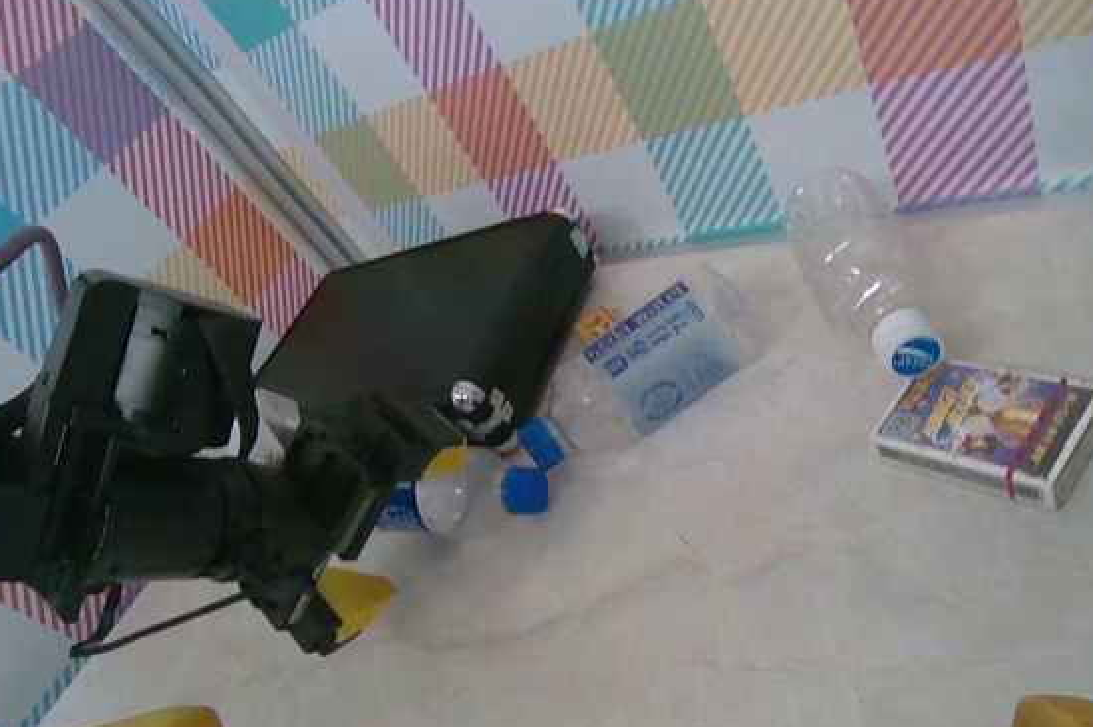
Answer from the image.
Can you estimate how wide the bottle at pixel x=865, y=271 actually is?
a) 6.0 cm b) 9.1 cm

a)

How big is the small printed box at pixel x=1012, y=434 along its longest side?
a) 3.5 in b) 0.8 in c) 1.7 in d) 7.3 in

a)

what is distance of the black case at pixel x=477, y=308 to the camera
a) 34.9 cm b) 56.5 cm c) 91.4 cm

b)

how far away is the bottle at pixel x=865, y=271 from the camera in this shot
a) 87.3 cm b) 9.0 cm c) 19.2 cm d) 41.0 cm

d)

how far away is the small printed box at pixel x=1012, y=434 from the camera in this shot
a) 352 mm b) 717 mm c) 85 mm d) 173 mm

a)

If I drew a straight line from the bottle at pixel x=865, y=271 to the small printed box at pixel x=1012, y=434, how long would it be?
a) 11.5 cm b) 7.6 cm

a)

